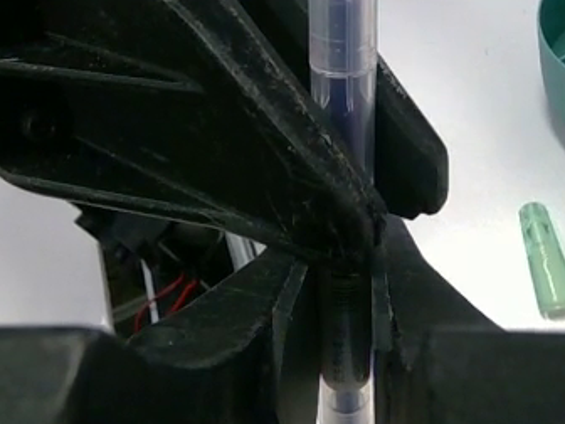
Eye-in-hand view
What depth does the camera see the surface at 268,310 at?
8.7 cm
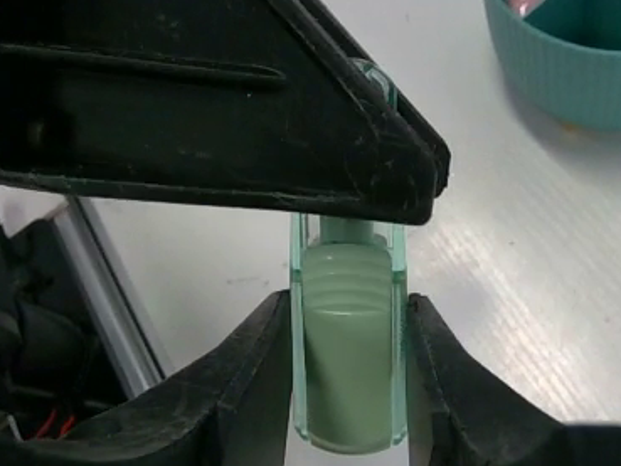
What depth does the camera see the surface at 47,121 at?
12.8 cm
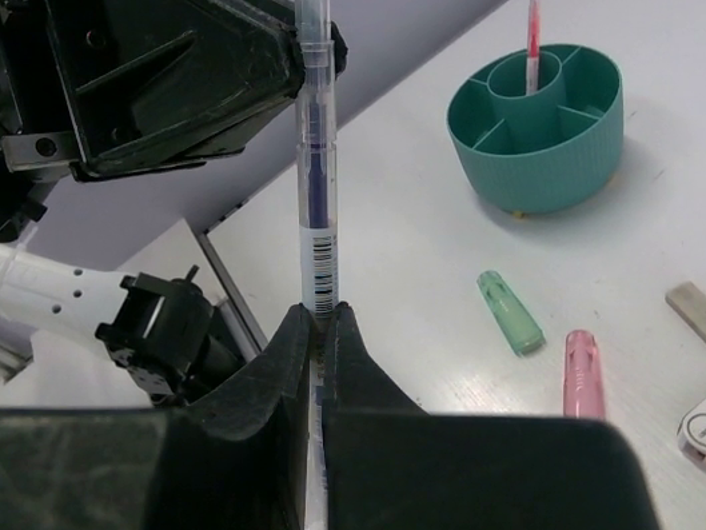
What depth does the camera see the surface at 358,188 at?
63.4 cm
